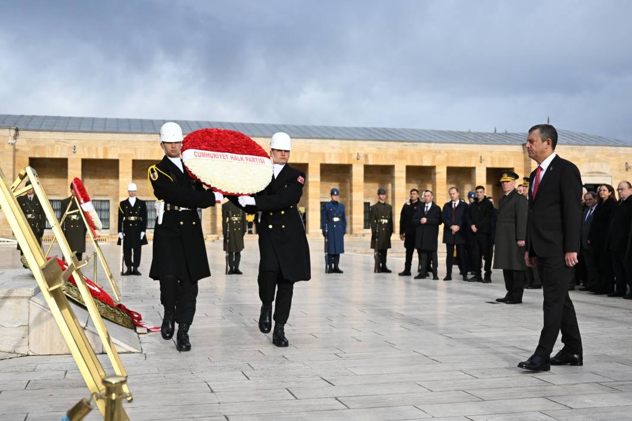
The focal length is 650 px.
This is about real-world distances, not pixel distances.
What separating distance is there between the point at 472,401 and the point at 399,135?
45.9 m

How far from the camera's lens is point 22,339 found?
570 cm

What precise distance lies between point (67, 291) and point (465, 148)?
136 feet

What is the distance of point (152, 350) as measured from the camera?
611cm

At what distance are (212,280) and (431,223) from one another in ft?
16.4

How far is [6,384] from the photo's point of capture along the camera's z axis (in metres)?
4.71

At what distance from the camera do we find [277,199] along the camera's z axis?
631 centimetres

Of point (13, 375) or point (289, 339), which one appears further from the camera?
point (289, 339)

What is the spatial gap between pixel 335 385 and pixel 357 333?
2.34 metres

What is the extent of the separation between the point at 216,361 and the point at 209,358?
16 centimetres

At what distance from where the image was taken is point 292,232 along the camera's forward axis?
6535mm

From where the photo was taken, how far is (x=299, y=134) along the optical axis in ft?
153

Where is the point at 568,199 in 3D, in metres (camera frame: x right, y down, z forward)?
(2.10, -0.09, 5.44)

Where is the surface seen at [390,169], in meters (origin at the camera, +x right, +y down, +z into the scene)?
(5.14, -2.87, 45.34)

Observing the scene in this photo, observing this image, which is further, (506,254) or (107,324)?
(506,254)

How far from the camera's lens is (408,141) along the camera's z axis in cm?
4441

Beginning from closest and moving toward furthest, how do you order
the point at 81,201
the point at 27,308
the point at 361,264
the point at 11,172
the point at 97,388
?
1. the point at 97,388
2. the point at 27,308
3. the point at 81,201
4. the point at 361,264
5. the point at 11,172

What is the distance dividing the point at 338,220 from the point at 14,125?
33011 millimetres

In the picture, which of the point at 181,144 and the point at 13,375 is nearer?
the point at 13,375

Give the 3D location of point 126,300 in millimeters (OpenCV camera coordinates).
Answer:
(-2926, 1388, 10102)

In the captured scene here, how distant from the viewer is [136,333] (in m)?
6.96

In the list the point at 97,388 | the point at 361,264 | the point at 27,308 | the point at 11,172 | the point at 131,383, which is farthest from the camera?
the point at 11,172

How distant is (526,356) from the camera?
5.87m
